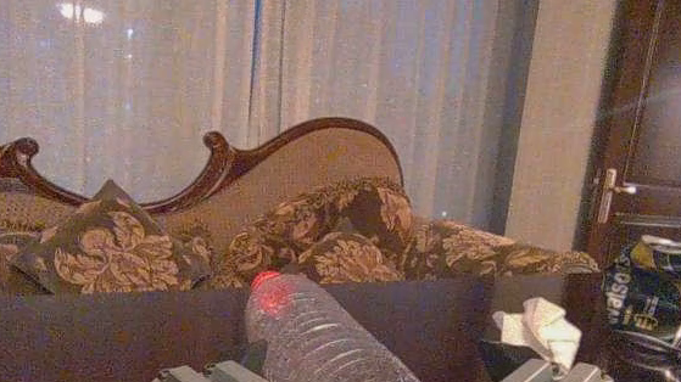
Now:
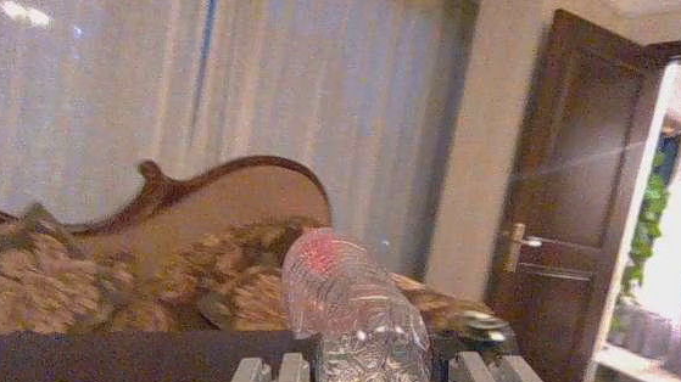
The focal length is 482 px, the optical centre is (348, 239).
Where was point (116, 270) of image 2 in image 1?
[191, 244]
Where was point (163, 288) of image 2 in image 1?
[239, 261]
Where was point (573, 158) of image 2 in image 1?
[673, 87]
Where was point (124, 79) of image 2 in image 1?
[181, 56]
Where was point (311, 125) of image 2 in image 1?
[371, 87]
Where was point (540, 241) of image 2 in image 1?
[635, 187]
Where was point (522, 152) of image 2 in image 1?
[610, 88]
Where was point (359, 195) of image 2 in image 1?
[427, 156]
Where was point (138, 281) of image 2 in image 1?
[214, 254]
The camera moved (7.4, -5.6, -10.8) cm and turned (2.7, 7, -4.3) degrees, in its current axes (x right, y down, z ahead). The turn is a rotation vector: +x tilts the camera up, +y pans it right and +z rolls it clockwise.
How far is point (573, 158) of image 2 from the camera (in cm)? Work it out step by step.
In image 1: (673, 87)
Lens distortion: small
Corrected for the turn = (673, 87) rotated by (-2.7, -7, 4.3) degrees = (599, 142)
Parallax in x = 599 - 573 = 26 px
Pixels from centre = 599 - 348 = 251 px
Depth = (focal length × move right - pixels from centre × move ahead) / parallax = (482 × 7.4 - 251 × (-10.8)) / 26 = (3566.8 - (-2710.8)) / 26 = 6277.6 / 26 = 241.4 cm
